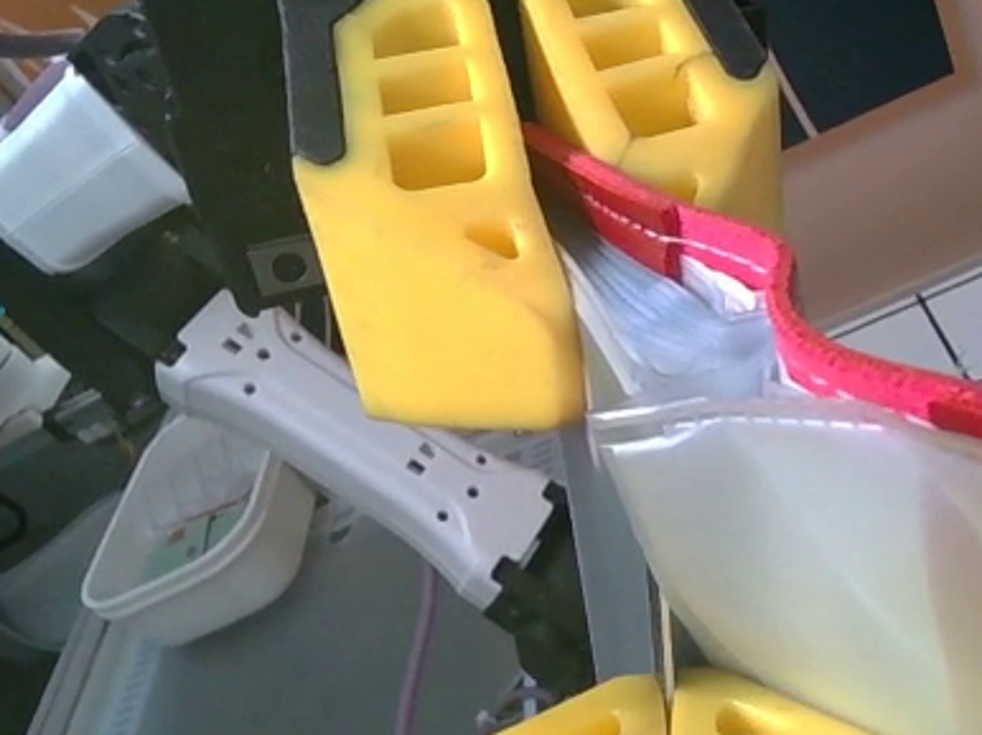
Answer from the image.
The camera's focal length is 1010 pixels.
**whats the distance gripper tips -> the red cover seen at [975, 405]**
My estimate: 50 mm.

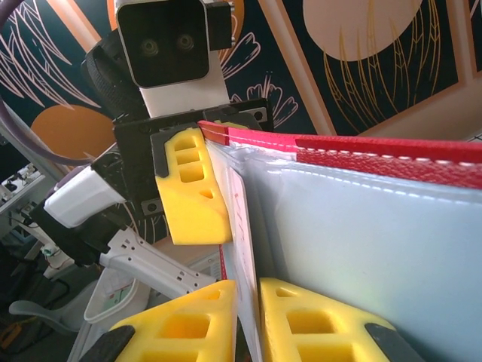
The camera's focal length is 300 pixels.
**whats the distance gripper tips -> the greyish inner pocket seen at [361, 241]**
My estimate: 44 mm.

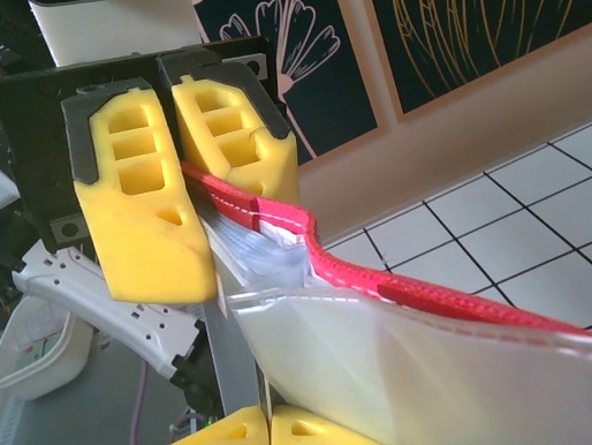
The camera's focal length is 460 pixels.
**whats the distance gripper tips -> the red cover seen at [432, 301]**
My estimate: 51 mm.

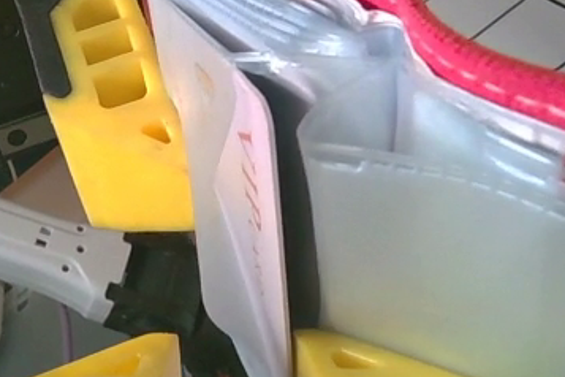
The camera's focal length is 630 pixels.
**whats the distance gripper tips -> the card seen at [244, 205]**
My estimate: 24 mm.

